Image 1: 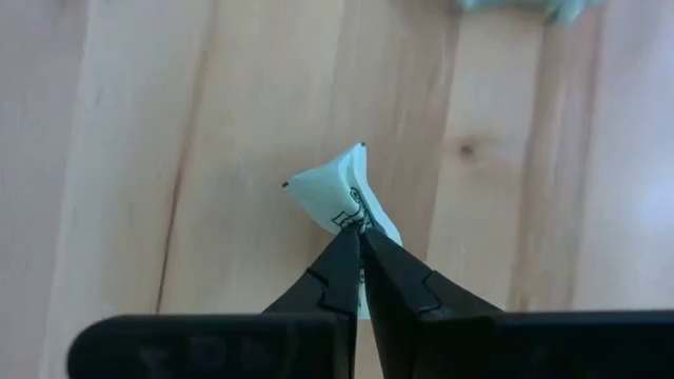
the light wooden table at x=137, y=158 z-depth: 12.2 cm
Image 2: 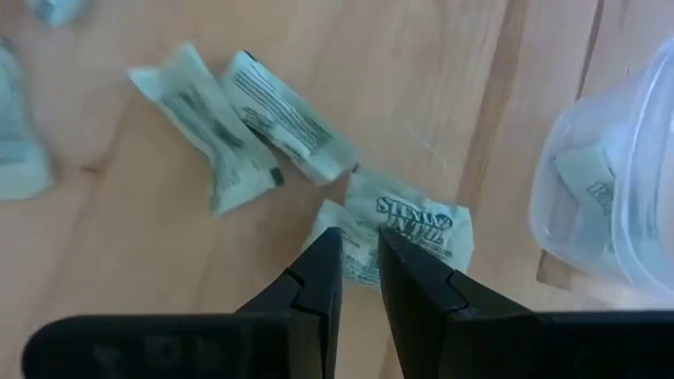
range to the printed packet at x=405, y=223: 12.7 cm
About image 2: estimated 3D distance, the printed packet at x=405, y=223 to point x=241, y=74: 8.1 cm
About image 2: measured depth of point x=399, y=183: 13.8 cm
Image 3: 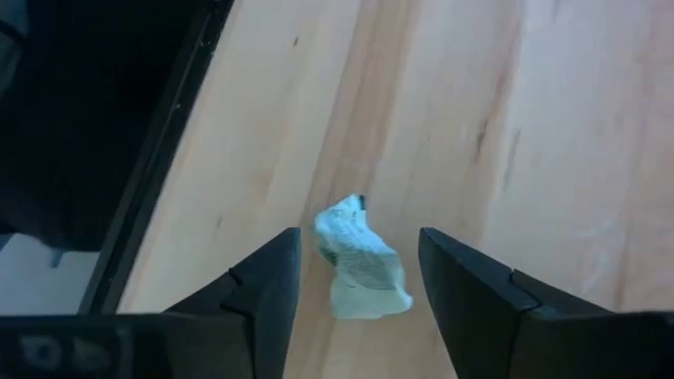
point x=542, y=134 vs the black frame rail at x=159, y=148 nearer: point x=542, y=134
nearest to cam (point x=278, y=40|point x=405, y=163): point x=405, y=163
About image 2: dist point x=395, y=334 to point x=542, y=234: 9.1 cm
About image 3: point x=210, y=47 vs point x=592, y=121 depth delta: 5.0 cm
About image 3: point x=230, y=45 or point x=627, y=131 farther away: point x=230, y=45
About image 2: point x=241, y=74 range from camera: 12.4 cm
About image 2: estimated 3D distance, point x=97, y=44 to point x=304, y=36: 7.7 cm
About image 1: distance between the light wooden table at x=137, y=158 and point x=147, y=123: 1.3 cm
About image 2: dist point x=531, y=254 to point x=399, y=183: 6.4 cm
